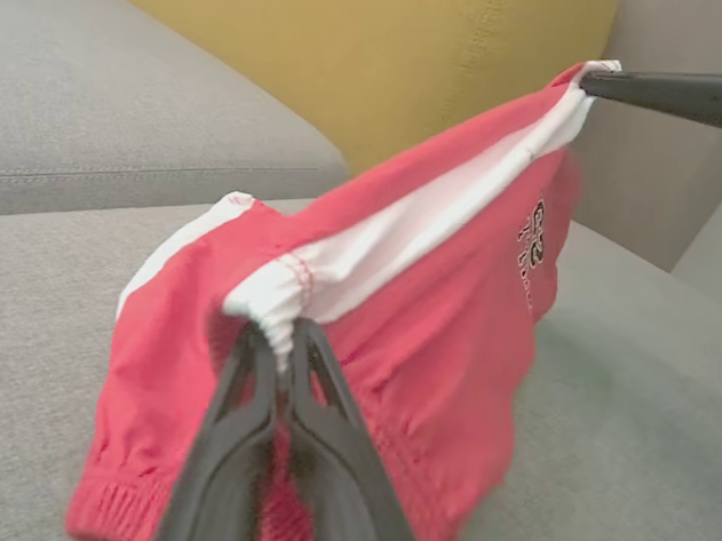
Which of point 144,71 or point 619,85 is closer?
point 619,85

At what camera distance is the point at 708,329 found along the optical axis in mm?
505

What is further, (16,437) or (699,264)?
(699,264)

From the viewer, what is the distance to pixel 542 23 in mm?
708

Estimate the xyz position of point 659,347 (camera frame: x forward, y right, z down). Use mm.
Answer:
(432, 215, 56)

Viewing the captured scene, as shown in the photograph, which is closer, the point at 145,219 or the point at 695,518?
the point at 695,518

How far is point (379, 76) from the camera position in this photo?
2.459ft

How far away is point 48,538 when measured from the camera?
15.5 cm

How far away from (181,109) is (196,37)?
0.524 meters

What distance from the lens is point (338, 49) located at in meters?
0.792

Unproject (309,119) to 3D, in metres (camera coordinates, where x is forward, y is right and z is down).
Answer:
(0.837, -0.077, -0.224)

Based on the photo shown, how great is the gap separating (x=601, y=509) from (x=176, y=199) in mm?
436

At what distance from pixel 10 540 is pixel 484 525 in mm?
171

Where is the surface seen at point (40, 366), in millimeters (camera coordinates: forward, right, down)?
(208, -128, 39)

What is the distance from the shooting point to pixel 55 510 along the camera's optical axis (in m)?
0.162

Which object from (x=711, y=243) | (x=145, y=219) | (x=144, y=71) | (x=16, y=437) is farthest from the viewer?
(x=711, y=243)

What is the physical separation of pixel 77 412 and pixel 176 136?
1.362 ft

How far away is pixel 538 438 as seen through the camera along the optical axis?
28.2cm

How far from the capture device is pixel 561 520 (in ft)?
0.793

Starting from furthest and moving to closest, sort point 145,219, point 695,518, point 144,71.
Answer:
point 144,71, point 145,219, point 695,518

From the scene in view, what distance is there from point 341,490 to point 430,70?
69.7 centimetres

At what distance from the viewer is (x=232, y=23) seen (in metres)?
0.957

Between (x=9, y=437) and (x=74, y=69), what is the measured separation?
51.7 centimetres
